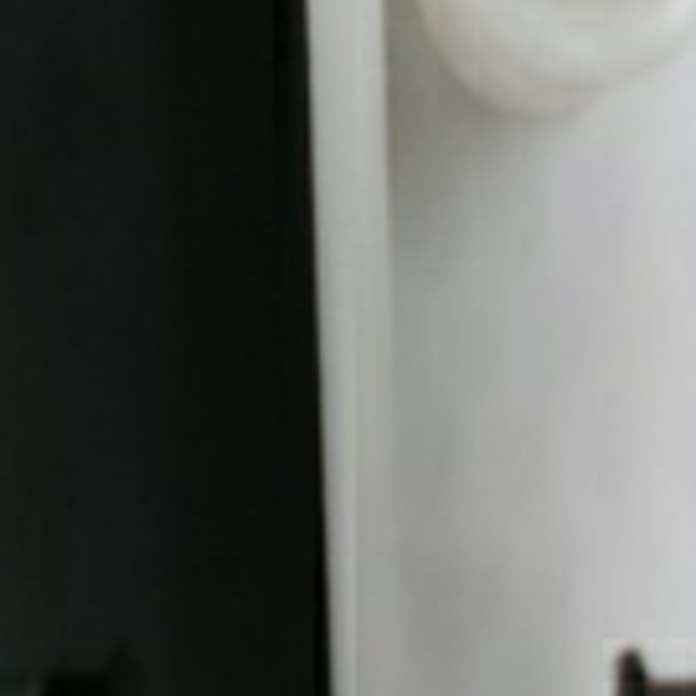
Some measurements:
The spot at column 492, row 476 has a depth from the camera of 10.4 cm.
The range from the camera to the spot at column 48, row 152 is 10.2 cm.
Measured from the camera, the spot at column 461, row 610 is 10.5 cm away.
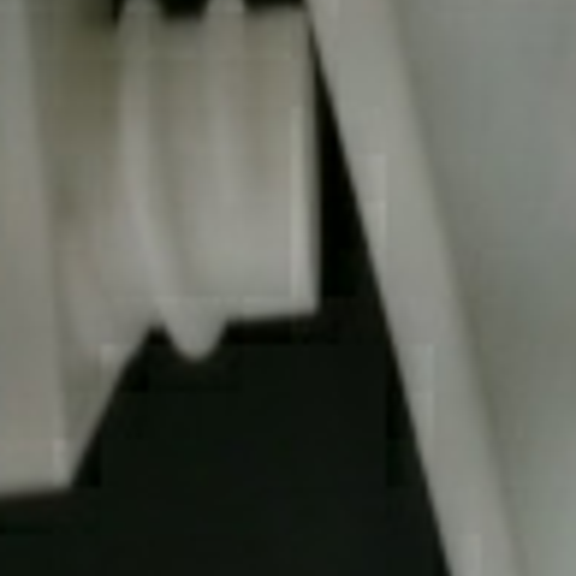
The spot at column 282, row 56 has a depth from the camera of 10.8 cm.
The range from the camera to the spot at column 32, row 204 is 9.9 cm.
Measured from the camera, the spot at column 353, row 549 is 13.2 cm away.
